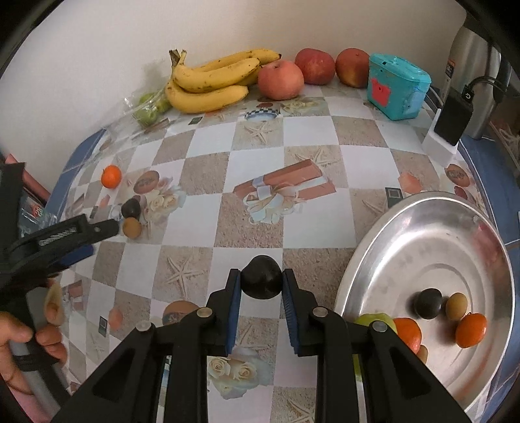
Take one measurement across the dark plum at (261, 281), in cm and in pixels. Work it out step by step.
Physical size ≈ 2.8 cm
Endpoints: (261, 254), (261, 299)
Apparent size = 299 − 254 = 45 px
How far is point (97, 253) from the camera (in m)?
0.22
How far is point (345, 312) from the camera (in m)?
0.11
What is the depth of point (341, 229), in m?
0.17
